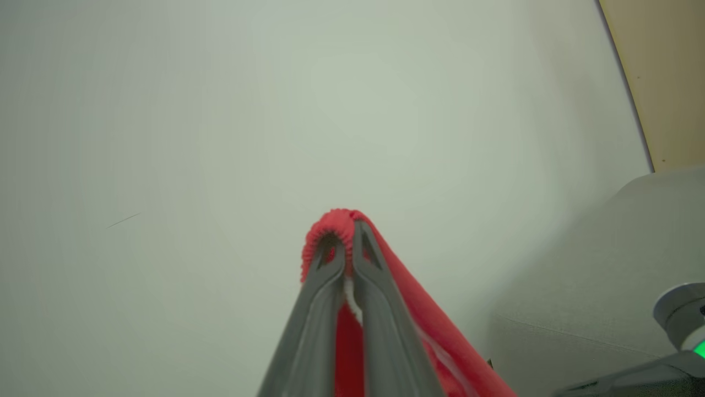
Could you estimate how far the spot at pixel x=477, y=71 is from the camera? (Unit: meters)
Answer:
Approx. 0.902 m
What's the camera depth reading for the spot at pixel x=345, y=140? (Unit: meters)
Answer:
Approx. 0.740 m
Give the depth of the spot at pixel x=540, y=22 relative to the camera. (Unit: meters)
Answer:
Approx. 1.024 m
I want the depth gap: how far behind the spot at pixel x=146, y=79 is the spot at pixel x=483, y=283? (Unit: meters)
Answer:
Approx. 0.275 m
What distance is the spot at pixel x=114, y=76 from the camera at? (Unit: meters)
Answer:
Approx. 0.569 m
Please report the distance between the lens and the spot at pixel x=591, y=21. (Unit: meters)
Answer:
Approx. 1.142 m
